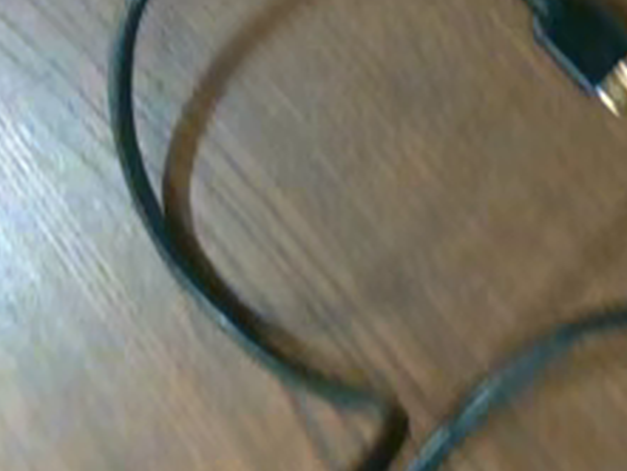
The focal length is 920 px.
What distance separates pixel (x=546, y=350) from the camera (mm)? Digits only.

212

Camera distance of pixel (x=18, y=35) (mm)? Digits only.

284

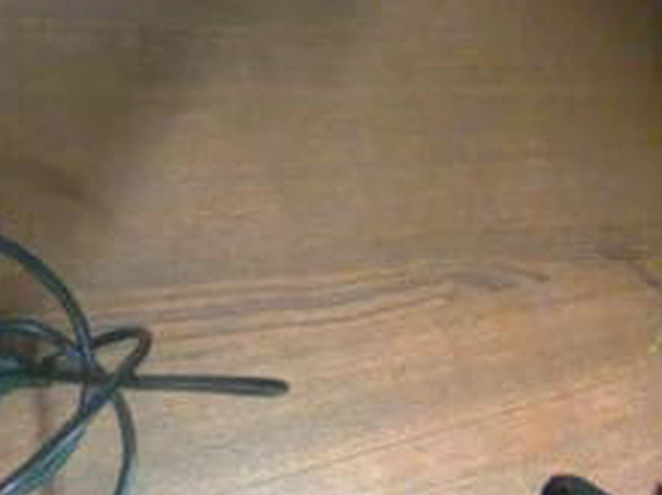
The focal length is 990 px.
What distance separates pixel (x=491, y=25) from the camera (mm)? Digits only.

750

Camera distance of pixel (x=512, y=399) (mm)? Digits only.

641

